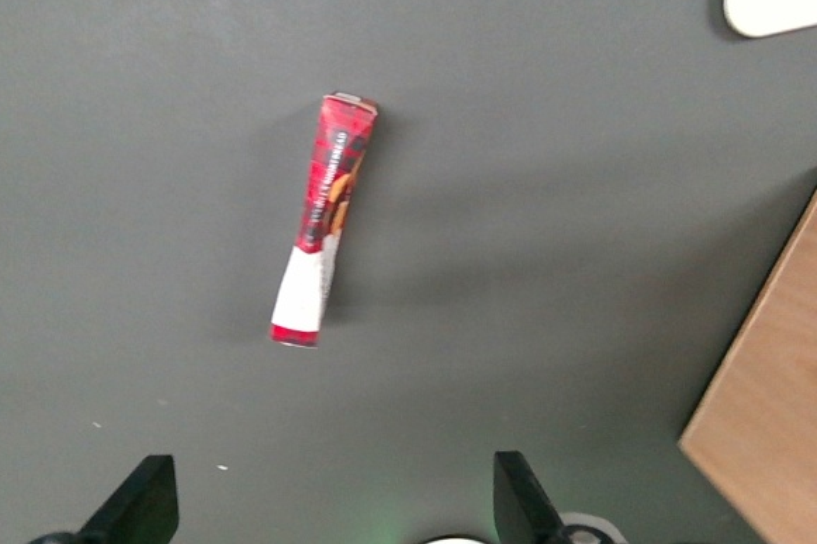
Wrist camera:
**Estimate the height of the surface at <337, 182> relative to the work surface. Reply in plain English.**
Its height is 99 mm.

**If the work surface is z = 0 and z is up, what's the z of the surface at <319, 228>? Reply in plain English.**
It's 103 mm up.

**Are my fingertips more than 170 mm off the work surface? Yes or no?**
Yes

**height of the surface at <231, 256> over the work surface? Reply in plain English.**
Its height is 0 mm.

